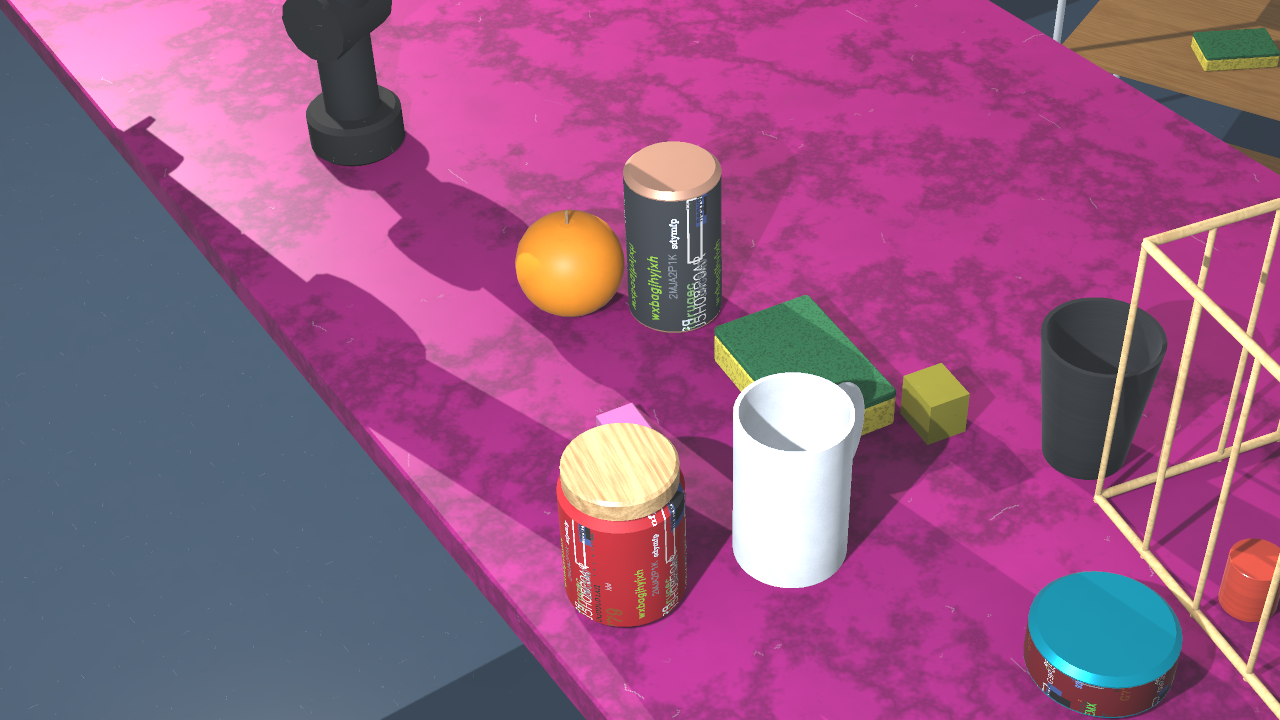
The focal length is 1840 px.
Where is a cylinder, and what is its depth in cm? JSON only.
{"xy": [1249, 579], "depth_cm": 105.2}
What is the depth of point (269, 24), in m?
1.616
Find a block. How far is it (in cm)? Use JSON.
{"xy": [934, 403], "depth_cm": 117.4}
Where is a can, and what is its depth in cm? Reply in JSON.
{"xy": [1102, 644], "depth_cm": 102.0}
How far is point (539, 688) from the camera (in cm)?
220.3
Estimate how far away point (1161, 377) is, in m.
1.235
